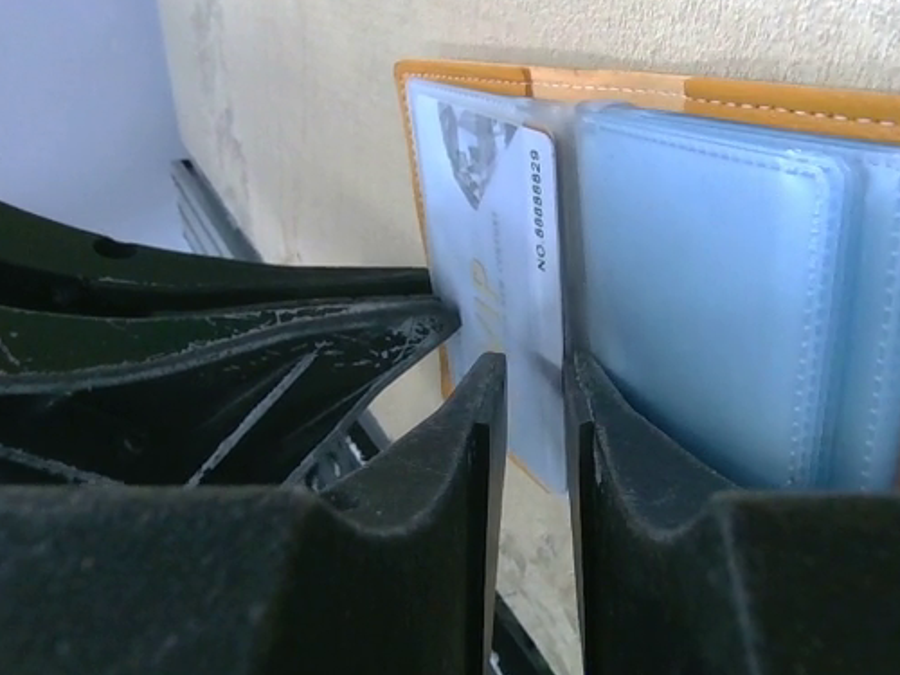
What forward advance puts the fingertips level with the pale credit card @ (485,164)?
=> For the fingertips to be even with the pale credit card @ (485,164), the arm must advance 30 millimeters.
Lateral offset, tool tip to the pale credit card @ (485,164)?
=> Seen from the wrist camera, the pale credit card @ (485,164) is offset from the fingertips by 10 millimeters to the left.
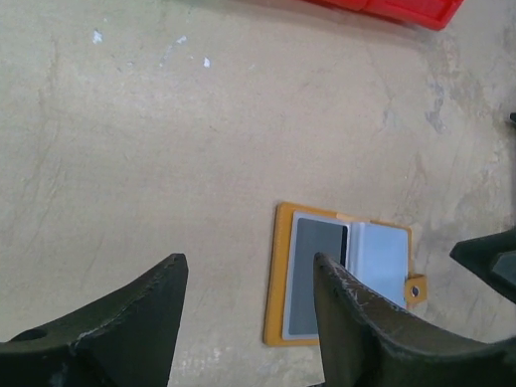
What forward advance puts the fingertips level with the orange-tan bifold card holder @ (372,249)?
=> For the fingertips to be even with the orange-tan bifold card holder @ (372,249), the arm must advance 106 millimeters.
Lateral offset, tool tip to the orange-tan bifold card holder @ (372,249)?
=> Seen from the wrist camera, the orange-tan bifold card holder @ (372,249) is offset from the fingertips by 95 millimeters to the right.
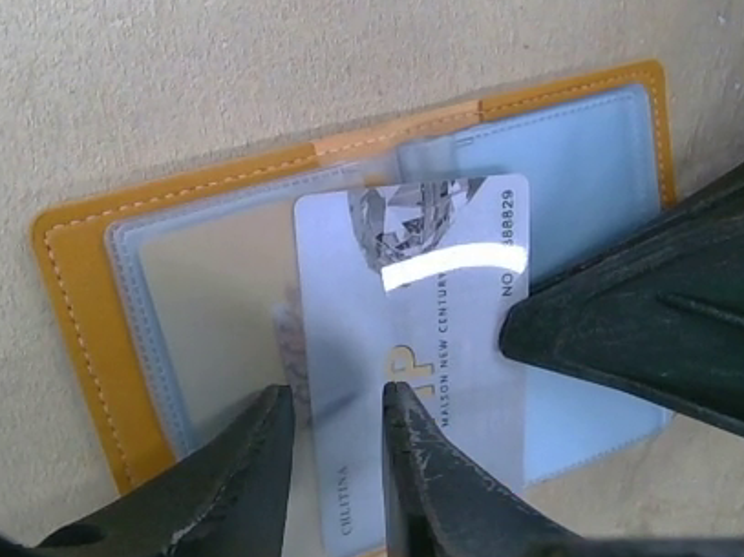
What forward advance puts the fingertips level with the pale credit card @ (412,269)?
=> For the fingertips to be even with the pale credit card @ (412,269), the arm must advance 27 millimeters.
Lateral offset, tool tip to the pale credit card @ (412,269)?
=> Seen from the wrist camera, the pale credit card @ (412,269) is offset from the fingertips by 17 millimeters to the right.
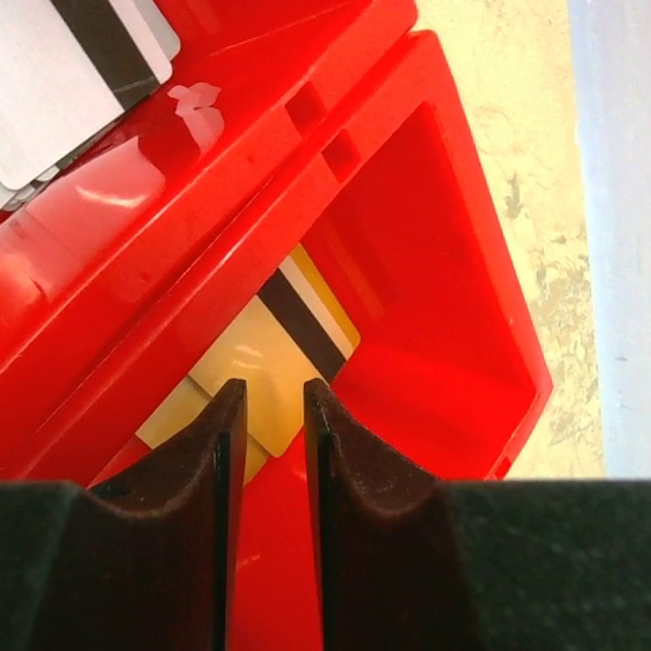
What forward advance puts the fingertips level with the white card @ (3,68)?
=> For the fingertips to be even with the white card @ (3,68), the arm must advance 36 millimeters.
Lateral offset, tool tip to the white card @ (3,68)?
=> Seen from the wrist camera, the white card @ (3,68) is offset from the fingertips by 59 millimeters to the left.
